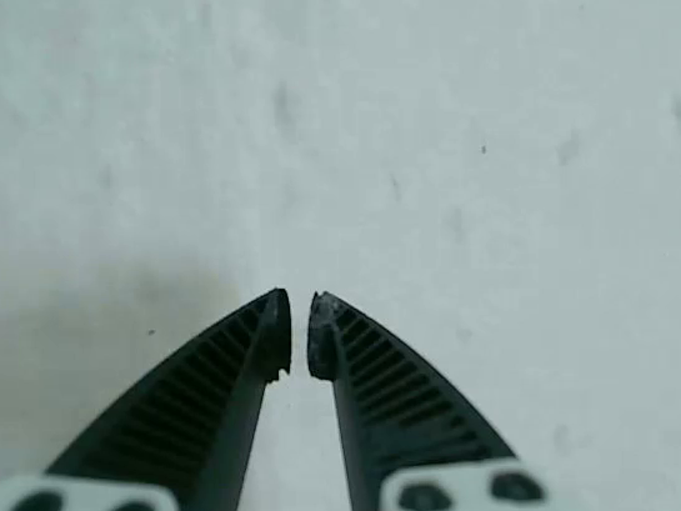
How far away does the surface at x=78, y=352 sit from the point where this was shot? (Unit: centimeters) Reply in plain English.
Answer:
That's 13.3cm.
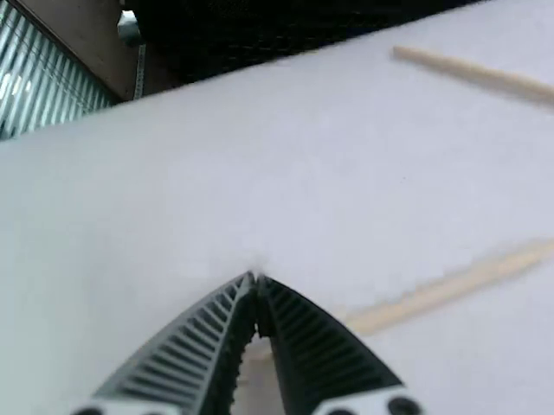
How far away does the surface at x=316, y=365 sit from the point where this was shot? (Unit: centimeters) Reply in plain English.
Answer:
That's 9.4cm.
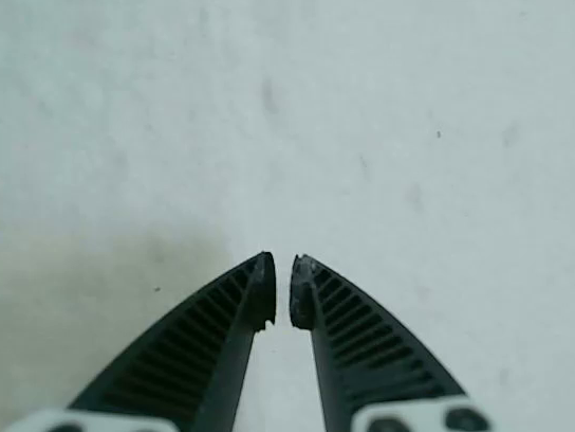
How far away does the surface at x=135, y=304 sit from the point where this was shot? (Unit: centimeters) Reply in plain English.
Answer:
That's 14.0cm.
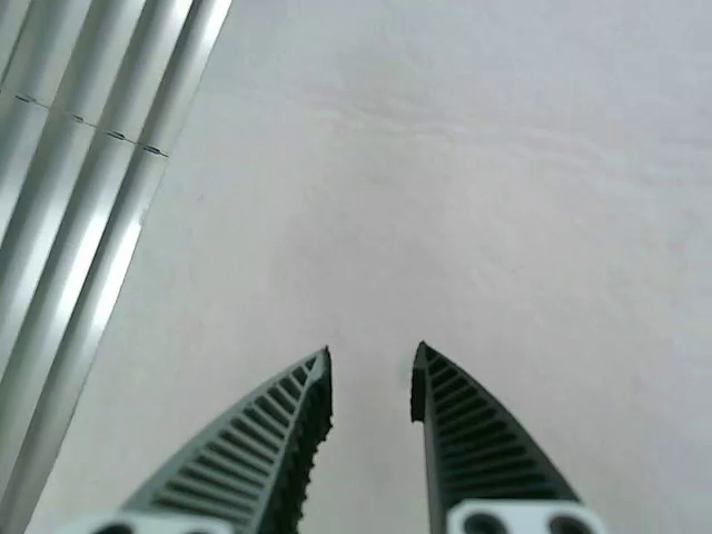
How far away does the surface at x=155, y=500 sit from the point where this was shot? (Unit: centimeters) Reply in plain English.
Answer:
That's 8.1cm.
